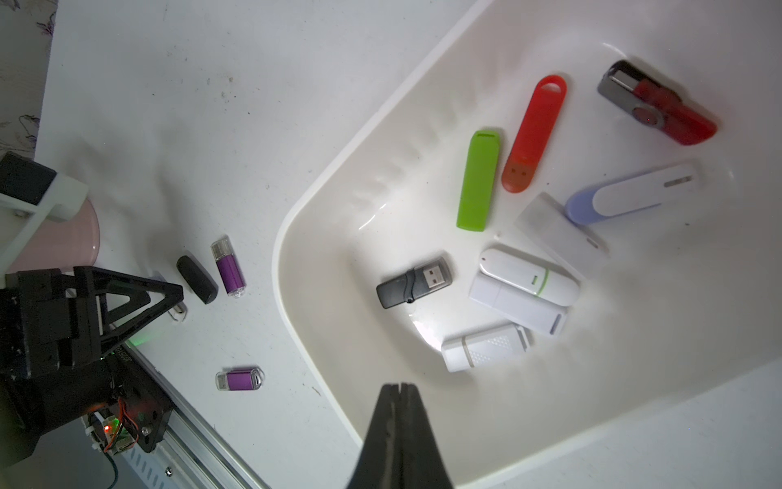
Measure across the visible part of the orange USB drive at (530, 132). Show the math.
Actual span ≈ 1.7 cm
Endpoints: (519, 128), (547, 139)
Span in the image = √((547 - 519)² + (139 - 128)²) = 30 px
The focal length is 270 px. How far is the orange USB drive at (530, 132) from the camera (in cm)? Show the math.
Distance from the camera = focal length · actual span / span in the image = 270 · 1.7 / 30 = 15.3 cm
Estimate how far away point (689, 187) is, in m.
0.144
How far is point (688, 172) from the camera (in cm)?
14.3
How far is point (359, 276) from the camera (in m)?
0.213
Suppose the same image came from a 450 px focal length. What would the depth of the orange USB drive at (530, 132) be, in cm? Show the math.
Distance from the camera = focal length · actual span / span in the image = 450 · 1.7 / 30 = 25.5 cm
